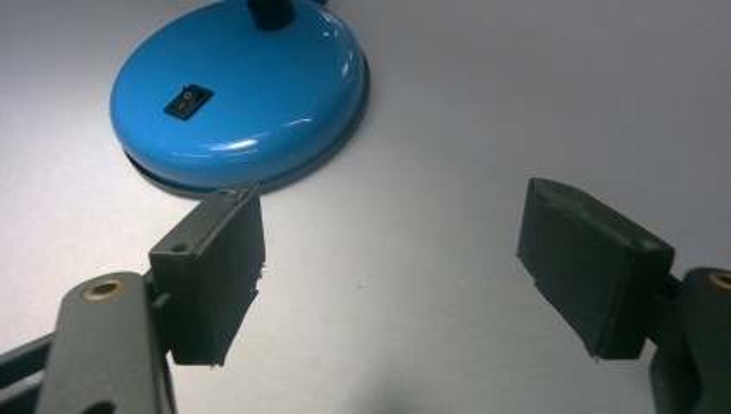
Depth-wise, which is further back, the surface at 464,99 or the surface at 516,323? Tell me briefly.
The surface at 464,99, by depth.
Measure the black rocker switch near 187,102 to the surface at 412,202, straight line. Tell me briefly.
Estimated: 12.1 centimeters.
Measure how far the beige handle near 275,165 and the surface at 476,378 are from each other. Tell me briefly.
I can't find the beige handle in this picture.
